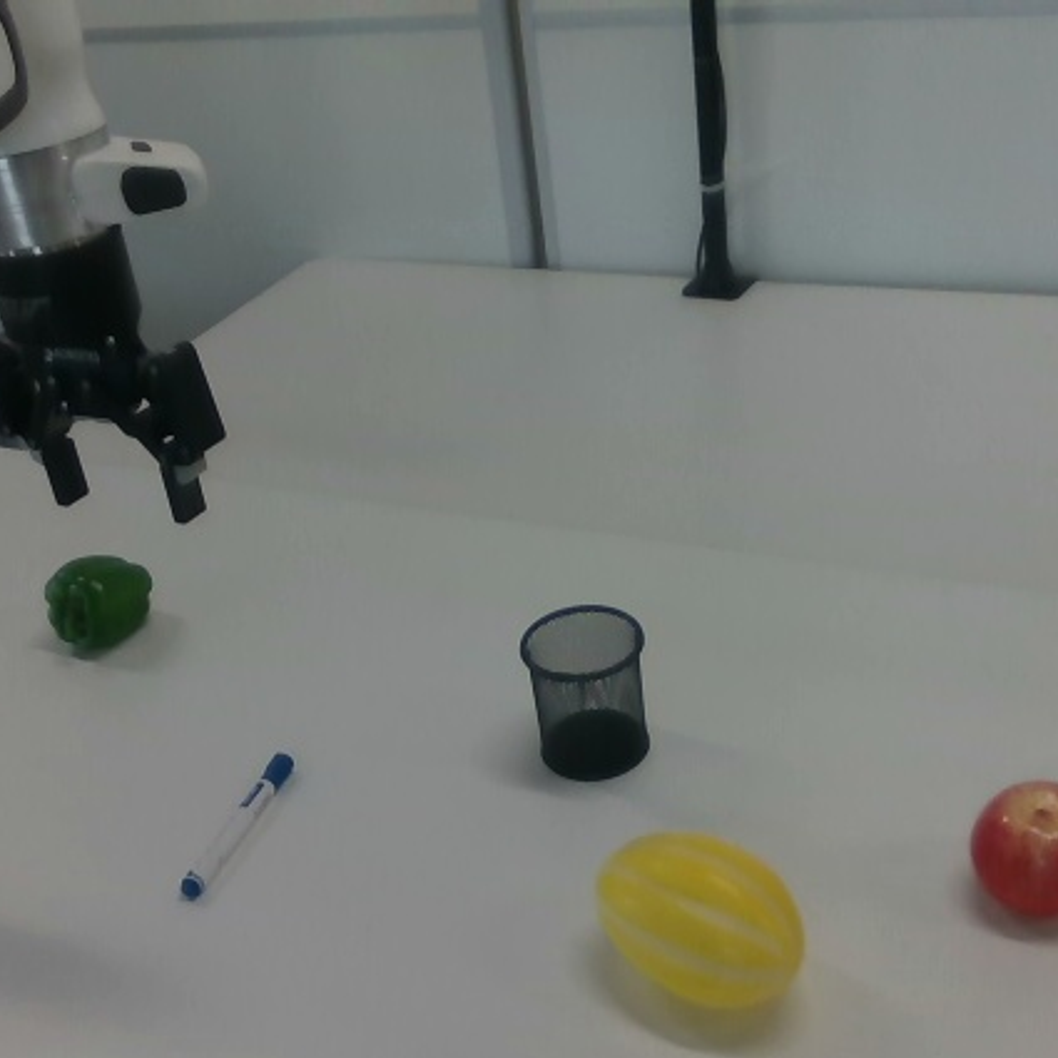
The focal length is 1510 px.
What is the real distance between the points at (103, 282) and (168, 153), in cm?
7.6
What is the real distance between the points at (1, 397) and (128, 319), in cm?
11.3
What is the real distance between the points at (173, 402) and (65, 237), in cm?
10.0
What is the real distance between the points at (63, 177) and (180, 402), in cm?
12.8
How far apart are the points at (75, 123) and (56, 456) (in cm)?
21.0
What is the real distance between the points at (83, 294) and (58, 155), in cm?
7.3
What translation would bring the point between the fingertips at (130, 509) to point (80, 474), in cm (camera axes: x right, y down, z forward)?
-3.5, -2.2, 2.0
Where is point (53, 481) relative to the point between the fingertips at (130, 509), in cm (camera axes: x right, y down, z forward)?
-4.7, -1.7, 0.6
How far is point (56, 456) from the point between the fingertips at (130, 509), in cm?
5.4
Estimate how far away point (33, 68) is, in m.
0.74
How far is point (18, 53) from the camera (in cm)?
72.7
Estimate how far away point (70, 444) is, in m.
0.90
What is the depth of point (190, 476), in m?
0.85
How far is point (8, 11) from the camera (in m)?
0.72
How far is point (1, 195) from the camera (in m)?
0.76
